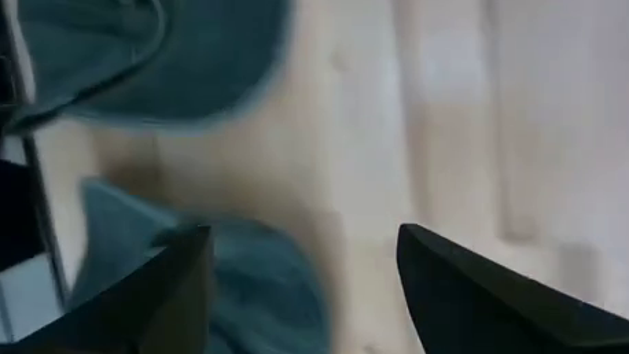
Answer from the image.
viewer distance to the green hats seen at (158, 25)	28.0 cm
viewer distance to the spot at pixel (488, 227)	24.7 cm
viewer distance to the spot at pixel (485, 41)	23.0 cm
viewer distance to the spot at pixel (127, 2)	28.1 cm
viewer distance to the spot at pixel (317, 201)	28.2 cm
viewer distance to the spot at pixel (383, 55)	25.0 cm
